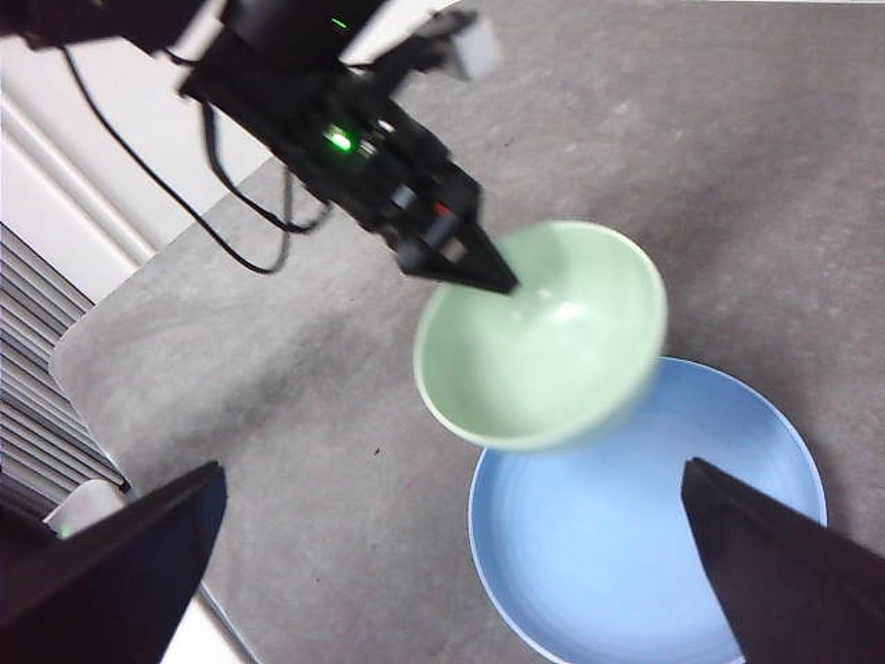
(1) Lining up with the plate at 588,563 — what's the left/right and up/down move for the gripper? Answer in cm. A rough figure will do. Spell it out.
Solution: eight centimetres right, nineteen centimetres down
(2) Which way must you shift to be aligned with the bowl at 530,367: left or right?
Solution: right
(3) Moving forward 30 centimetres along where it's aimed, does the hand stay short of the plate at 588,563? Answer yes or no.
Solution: no
